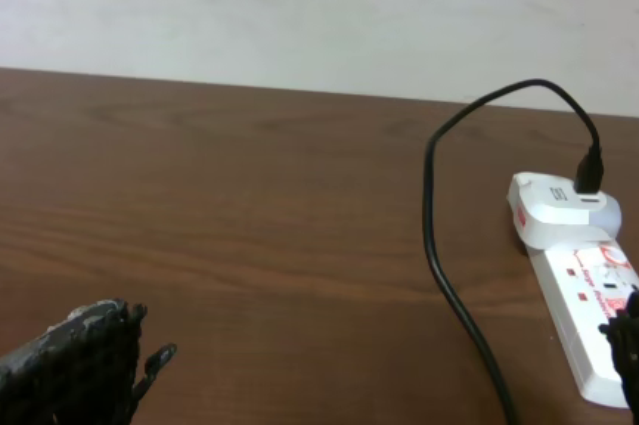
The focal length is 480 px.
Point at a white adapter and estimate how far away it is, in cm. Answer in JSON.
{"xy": [567, 223], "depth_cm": 33.1}
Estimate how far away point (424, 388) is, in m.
0.269
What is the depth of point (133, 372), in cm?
9.3
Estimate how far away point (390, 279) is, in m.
0.341
